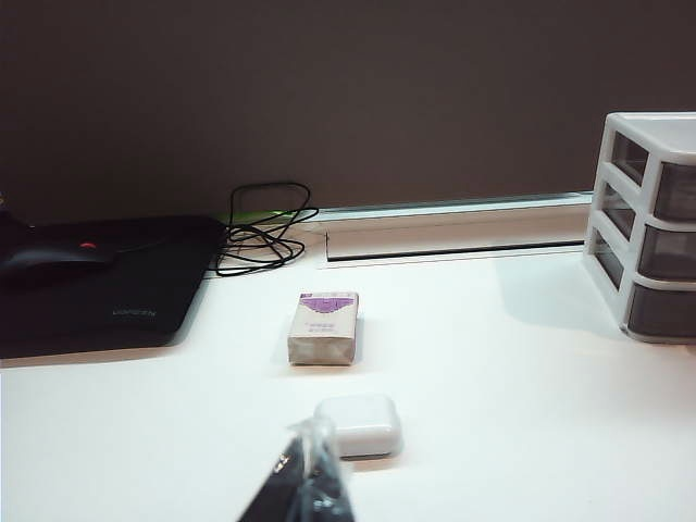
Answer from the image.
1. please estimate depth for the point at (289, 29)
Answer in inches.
22.9 in
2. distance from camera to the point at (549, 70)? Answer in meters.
0.613 m
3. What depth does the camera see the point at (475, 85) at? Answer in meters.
0.618 m
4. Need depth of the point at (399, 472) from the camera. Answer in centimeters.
30.3 cm
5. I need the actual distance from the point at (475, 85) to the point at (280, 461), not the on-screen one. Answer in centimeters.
50.5 cm
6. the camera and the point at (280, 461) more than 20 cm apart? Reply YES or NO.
YES
